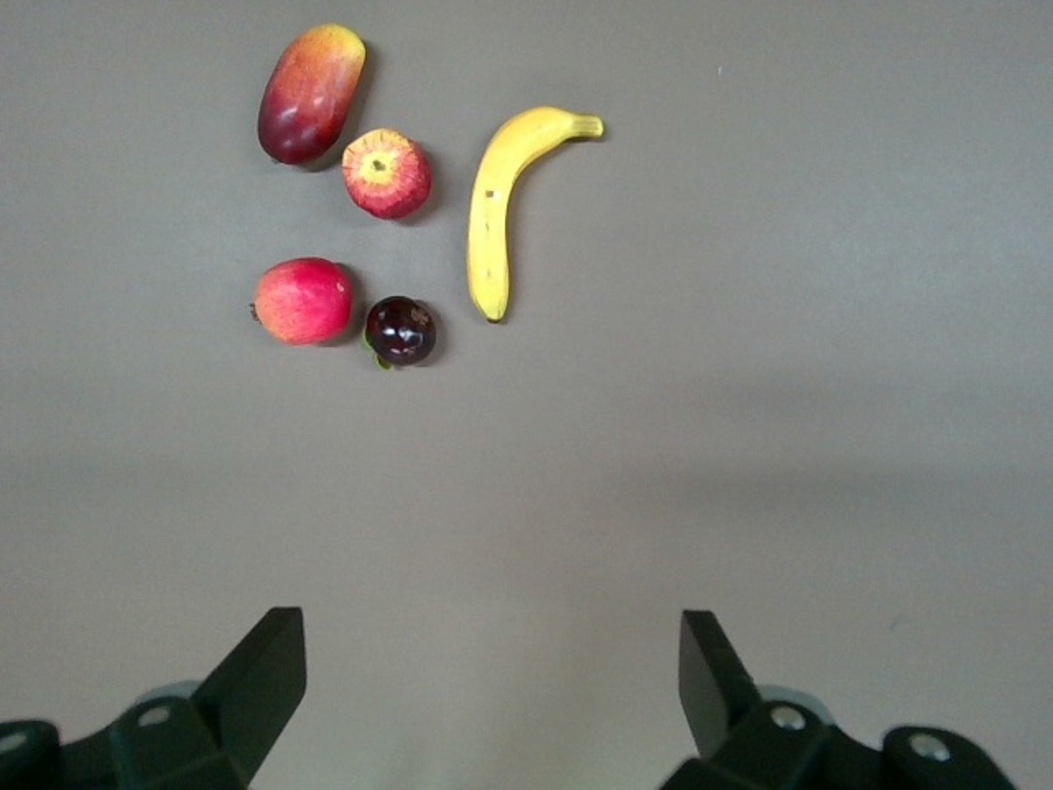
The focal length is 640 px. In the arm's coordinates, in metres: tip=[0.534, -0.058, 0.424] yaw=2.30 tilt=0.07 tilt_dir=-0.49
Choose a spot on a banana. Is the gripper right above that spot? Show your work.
Banana: at (502, 198)
Going straight down, the gripper lands at: (550, 417)
Error right in the picture ≈ -0.035 m
Error up in the picture ≈ 0.189 m
Picture right, in the arm's axes = (cos(yaw), sin(yaw)) = (cos(2.30), sin(2.30)) = (-0.666, 0.746)
Picture up, in the arm's axes = (-sin(yaw), cos(yaw)) = (-0.746, -0.666)
Move = error right × picture right + error up × picture up = -0.035 × (-0.666, 0.746) + 0.189 × (-0.746, -0.666) = (-0.118, -0.152) m
Target = tip + move = (0.534, -0.058) + (-0.118, -0.152) = (0.416, -0.210) m
Distance to move = √((-0.118)² + (-0.152)²) = 0.192 m
Lined up (within 0.02 m)? 0.192 ≥ 0.02, so no
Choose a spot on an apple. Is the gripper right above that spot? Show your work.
Apple: at (387, 173)
Going straight down, the gripper lands at: (550, 417)
Error right in the picture ≈ -0.124 m
Error up in the picture ≈ 0.206 m
Picture right, in the arm's axes = (cos(yaw), sin(yaw)) = (cos(2.30), sin(2.30)) = (-0.666, 0.746)
Picture up, in the arm's axes = (-sin(yaw), cos(yaw)) = (-0.746, -0.666)
Move = error right × picture right + error up × picture up = -0.124 × (-0.666, 0.746) + 0.206 × (-0.746, -0.666) = (-0.071, -0.230) m
Target = tip + move = (0.534, -0.058) + (-0.071, -0.230) = (0.463, -0.288) m
Distance to move = √((-0.071)² + (-0.230)²) = 0.241 m
Lined up (within 0.02 m)? 0.241 ≥ 0.02, so no
